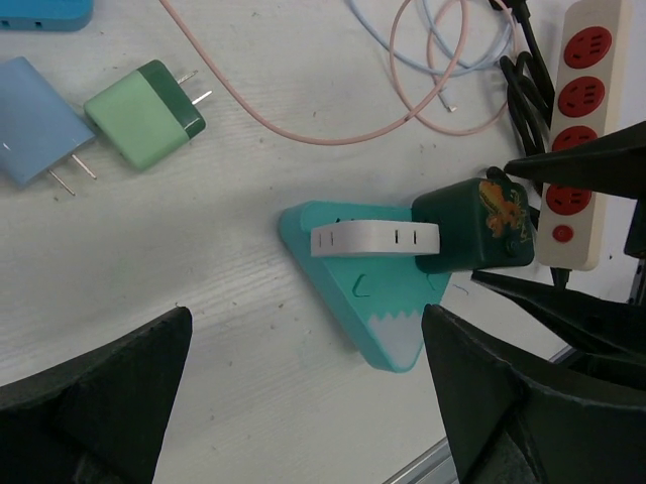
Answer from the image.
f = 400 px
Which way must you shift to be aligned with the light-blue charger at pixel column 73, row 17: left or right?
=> Left.
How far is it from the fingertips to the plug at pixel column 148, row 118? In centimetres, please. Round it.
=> 13 centimeters.
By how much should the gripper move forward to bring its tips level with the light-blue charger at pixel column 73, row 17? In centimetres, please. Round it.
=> 12 centimeters.
